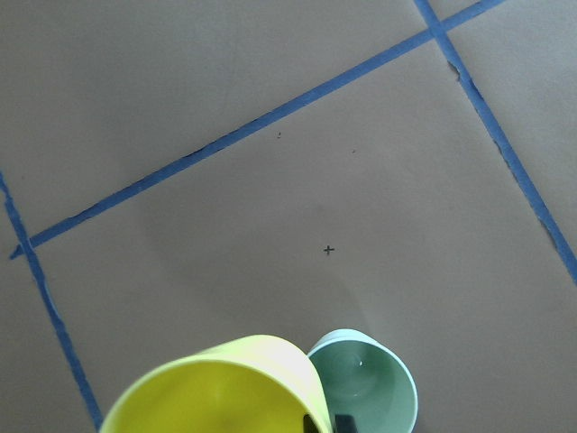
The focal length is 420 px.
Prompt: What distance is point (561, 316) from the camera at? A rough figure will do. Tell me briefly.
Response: I'd say 13 inches.

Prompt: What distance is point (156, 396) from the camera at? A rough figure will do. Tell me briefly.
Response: I'd say 6 inches.

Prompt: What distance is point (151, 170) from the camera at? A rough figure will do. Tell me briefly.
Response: I'd say 14 inches.

